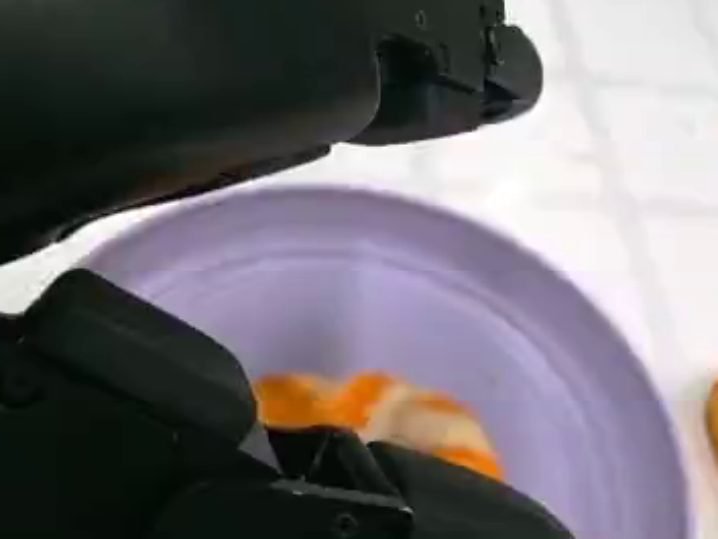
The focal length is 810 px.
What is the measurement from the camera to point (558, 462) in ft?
0.810

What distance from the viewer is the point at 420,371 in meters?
0.263

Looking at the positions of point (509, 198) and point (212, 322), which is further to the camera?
point (509, 198)

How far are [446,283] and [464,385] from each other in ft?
0.124

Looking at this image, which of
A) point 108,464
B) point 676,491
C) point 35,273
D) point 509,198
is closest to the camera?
point 108,464

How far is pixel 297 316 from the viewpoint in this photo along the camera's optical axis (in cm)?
26.8

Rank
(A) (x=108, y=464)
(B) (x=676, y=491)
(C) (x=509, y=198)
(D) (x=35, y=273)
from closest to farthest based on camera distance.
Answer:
(A) (x=108, y=464) → (B) (x=676, y=491) → (D) (x=35, y=273) → (C) (x=509, y=198)

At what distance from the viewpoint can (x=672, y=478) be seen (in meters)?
0.228

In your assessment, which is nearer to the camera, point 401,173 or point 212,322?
point 212,322

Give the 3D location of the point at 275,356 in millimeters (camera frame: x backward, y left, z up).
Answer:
(-258, 27, -28)

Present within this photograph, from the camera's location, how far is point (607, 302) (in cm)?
30.4

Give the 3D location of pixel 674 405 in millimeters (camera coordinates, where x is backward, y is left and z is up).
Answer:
(-275, -111, -48)

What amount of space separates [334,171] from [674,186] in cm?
15.5

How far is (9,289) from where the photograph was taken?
0.867 feet

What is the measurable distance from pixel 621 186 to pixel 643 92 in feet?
0.259

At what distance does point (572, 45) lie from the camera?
1.390ft

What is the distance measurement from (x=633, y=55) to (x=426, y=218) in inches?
8.40

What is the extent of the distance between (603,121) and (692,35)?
0.387 feet

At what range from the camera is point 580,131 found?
1.231 feet

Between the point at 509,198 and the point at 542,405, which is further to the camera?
the point at 509,198

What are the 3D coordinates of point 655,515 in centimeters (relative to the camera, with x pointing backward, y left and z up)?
(-22.4, -8.6, -7.2)

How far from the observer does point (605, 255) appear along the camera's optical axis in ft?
1.057

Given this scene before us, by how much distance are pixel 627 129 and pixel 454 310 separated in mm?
164
